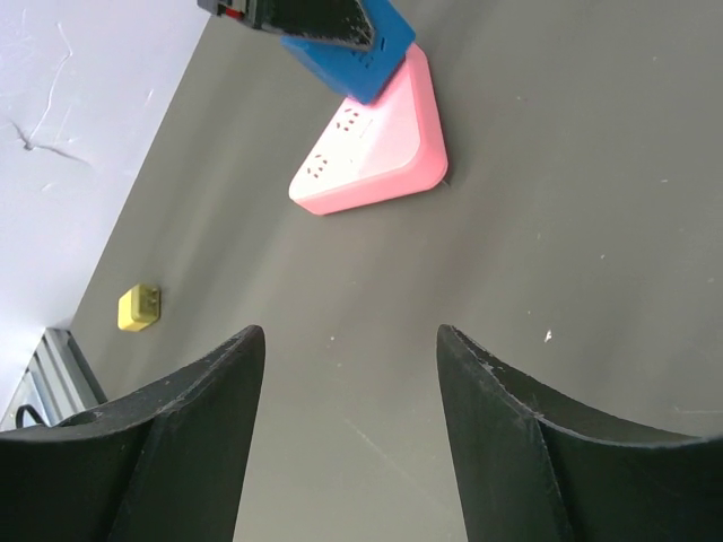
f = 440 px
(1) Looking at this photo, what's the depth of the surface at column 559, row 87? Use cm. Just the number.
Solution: 27.7
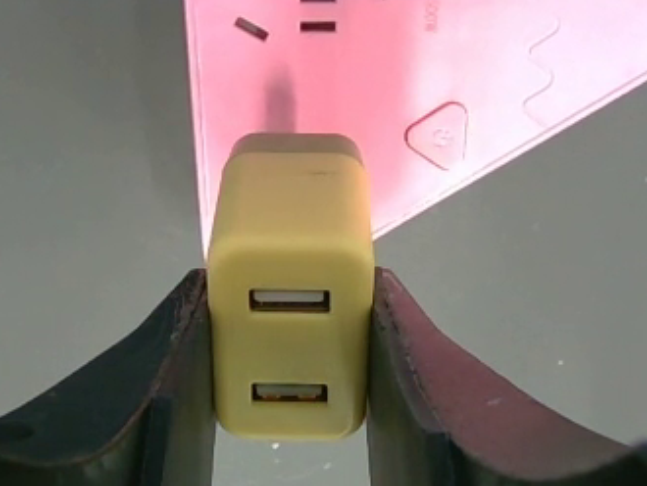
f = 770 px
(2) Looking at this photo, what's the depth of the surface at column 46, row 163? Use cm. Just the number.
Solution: 20.0
